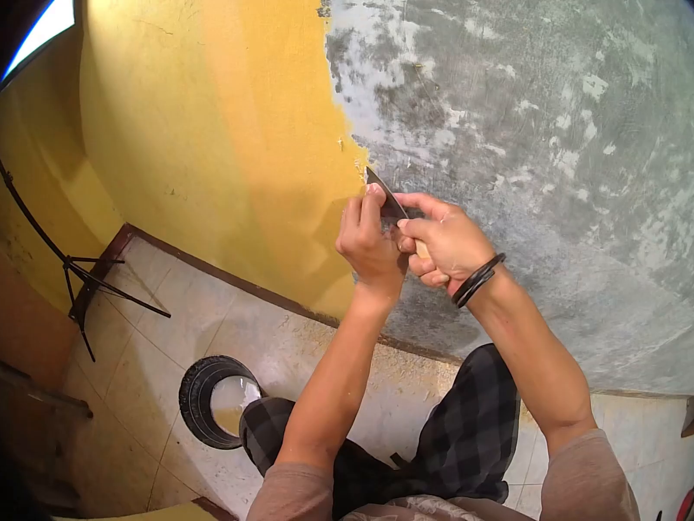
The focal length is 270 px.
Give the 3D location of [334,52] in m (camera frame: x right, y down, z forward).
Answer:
(-0.018, -0.210, 0.210)

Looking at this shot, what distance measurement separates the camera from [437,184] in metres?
0.30

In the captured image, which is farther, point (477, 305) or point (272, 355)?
point (272, 355)

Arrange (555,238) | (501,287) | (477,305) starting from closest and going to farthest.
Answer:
(501,287) → (477,305) → (555,238)

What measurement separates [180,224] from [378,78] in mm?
754

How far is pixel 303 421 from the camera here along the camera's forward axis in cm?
29.0

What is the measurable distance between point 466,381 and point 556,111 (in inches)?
16.46

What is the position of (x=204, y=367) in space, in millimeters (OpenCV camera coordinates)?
(-371, 271, 576)

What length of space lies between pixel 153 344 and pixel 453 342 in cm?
104.0

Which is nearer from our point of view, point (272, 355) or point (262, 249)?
point (262, 249)

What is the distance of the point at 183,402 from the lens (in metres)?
0.50

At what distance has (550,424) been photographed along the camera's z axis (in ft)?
0.65

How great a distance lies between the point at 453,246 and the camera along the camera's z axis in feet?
0.71

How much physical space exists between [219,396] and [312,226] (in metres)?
0.54

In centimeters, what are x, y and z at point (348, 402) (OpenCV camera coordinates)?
(-0.1, 17.6, 29.8)

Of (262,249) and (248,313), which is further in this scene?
(248,313)

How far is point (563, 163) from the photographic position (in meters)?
0.20

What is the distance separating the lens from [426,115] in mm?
234

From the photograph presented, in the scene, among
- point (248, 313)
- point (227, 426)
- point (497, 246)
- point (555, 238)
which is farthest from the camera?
point (248, 313)

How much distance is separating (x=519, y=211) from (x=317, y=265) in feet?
1.39

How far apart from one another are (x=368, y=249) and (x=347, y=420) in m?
0.22

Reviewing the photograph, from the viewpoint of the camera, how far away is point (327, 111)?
27.3 cm

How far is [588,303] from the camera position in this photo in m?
0.32
